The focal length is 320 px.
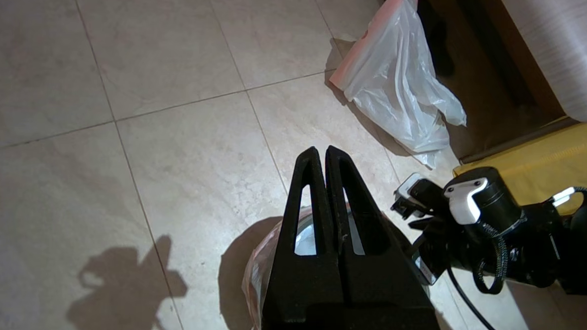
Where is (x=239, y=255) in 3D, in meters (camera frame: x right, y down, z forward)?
(-0.119, 0.197, 0.703)

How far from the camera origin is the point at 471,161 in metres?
0.851

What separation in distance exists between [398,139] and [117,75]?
0.674 meters

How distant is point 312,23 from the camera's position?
3.051 feet

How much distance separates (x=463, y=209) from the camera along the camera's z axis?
30.9cm

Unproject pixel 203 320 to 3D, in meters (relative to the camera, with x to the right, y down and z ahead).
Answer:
(-0.183, 0.316, 0.648)

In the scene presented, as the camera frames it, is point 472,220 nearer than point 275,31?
Yes

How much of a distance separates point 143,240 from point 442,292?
0.722m

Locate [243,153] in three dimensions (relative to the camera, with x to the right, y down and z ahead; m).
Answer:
(-0.120, -0.027, 0.772)

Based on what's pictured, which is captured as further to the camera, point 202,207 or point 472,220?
point 202,207

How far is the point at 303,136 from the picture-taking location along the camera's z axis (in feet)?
2.696

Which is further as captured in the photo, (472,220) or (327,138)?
(327,138)

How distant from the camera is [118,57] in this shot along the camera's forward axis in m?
0.761

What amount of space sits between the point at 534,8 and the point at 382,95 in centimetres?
31.0

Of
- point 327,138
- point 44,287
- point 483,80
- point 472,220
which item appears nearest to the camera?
point 472,220

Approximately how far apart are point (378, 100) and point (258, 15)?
413 mm

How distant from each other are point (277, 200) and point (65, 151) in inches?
18.18

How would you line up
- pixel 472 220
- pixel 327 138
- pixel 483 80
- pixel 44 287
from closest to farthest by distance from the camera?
pixel 472 220 → pixel 44 287 → pixel 327 138 → pixel 483 80

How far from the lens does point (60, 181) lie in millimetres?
655

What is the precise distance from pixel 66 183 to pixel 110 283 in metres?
0.225

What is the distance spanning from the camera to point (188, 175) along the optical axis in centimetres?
72.6

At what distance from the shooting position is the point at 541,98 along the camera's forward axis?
0.916 meters

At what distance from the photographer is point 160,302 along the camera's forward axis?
2.093ft
